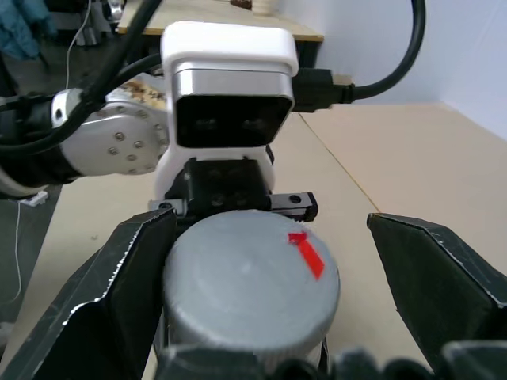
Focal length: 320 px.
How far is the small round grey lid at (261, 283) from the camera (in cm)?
8.5
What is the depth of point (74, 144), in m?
0.192
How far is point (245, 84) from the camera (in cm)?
10.3
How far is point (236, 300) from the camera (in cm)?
7.6
